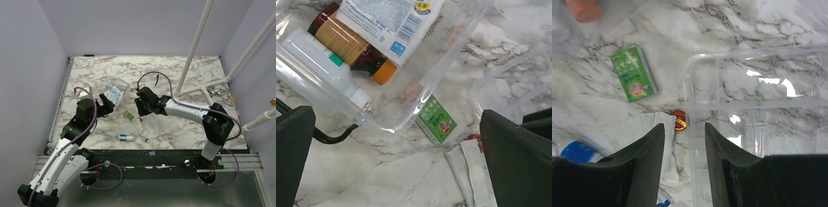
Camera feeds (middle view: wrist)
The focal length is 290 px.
Range to the green packet located at <437, 119> (millimetres)? Tell me briefly.
Maybe 348 mm.
Point <463, 127> — depth (millimetres)? Tell me briefly.
Roughly 386 mm from the viewpoint.
the depth at point <472, 76> (millimetres)? Tell me briefly.
Depth: 403 mm.
How far is the green packet located at <437, 119> away from the brown bottle located at <346, 42> (millimetres)? Tell me briefly.
Looks like 141 mm.
the depth at point <545, 175> (millimetres)? Tell me briefly.
It's 83 mm away.
Estimate how far from the lens the white bottle located at <320, 66> is. Answer in millimetres. Tell me briefly.
274 mm from the camera.
